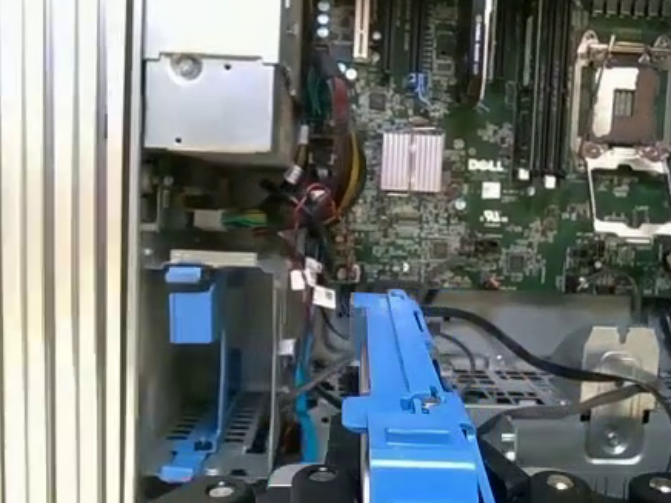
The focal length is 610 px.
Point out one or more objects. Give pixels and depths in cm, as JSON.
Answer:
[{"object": "disk", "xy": [408, 428], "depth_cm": 13.0}]

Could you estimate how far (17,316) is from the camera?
0.319m

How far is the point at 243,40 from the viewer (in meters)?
0.304

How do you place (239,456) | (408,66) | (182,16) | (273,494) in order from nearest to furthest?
(273,494) → (182,16) → (239,456) → (408,66)

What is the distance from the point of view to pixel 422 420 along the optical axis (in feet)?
0.447

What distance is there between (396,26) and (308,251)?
0.179 metres

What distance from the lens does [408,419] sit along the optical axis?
0.449ft

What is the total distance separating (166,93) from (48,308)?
12.7cm

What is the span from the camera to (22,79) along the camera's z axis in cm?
31.5

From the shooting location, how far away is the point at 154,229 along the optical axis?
0.327m

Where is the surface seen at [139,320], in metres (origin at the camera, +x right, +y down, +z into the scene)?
(-0.100, 0.035, 0.315)

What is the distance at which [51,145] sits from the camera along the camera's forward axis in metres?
0.315

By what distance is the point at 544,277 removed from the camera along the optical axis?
466 millimetres

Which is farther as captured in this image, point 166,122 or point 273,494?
point 166,122

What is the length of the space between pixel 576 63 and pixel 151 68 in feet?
1.029

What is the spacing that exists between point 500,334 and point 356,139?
19.7cm

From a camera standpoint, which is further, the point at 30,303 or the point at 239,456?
the point at 239,456

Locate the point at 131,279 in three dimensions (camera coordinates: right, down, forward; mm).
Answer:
(-102, 14, 309)
